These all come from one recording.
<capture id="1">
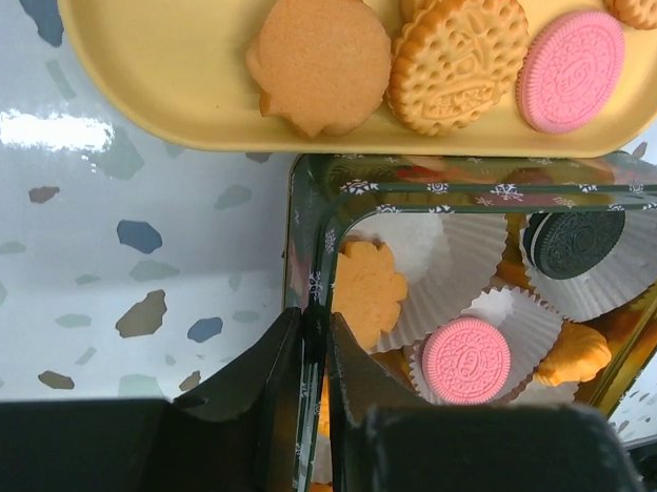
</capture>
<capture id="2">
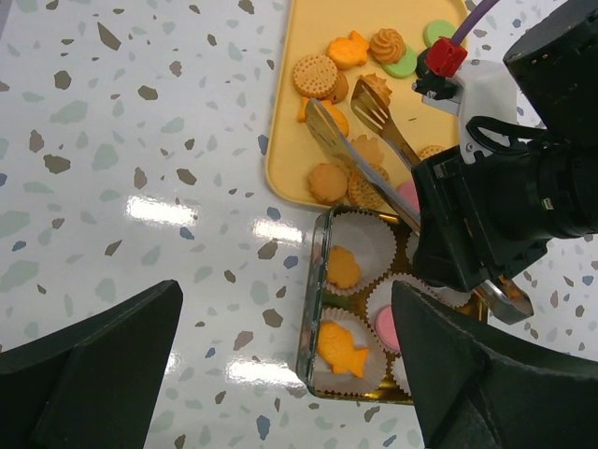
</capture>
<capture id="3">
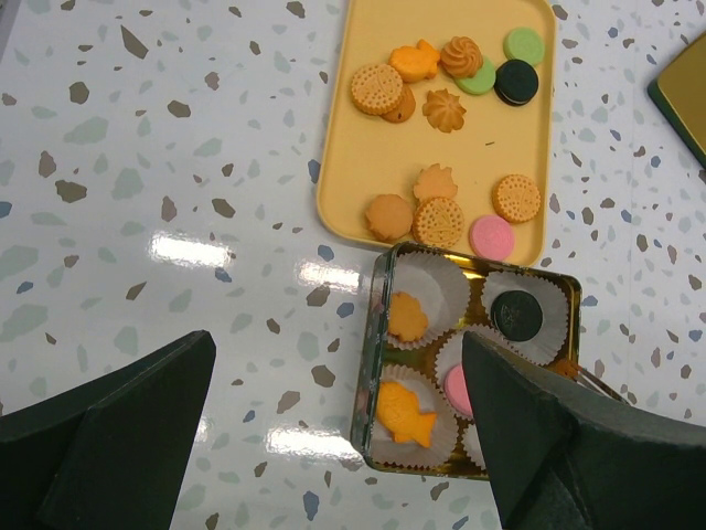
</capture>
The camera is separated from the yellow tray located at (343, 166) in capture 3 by 38.2cm.
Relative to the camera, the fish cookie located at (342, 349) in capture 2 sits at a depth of 34.2cm.
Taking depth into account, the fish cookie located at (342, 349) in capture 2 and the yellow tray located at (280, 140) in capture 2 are 21.7cm apart.
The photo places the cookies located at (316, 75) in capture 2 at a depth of 38.1cm.
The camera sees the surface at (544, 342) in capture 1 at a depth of 20.3cm.
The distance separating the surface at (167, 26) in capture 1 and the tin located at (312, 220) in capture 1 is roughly 6.7cm.
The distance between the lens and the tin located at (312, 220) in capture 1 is 12.0cm.
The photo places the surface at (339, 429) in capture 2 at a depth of 35.3cm.
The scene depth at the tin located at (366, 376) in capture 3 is 33.0cm.
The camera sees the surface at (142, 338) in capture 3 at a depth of 32.5cm.
